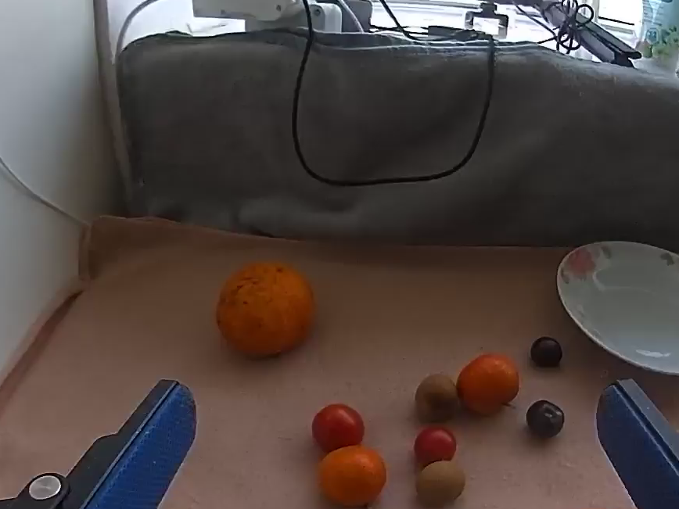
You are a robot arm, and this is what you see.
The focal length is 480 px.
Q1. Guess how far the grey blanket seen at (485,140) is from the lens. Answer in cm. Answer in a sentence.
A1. The grey blanket seen at (485,140) is at a depth of 39.5cm.

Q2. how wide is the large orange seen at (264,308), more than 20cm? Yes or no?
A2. no

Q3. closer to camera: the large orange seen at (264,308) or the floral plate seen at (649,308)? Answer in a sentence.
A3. Looking at the large orange seen at (264,308) and the floral plate seen at (649,308), what sits nearer the lens is the large orange.

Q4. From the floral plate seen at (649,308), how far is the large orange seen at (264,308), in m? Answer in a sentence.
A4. The floral plate seen at (649,308) and the large orange seen at (264,308) sit about 0.326m from each other.

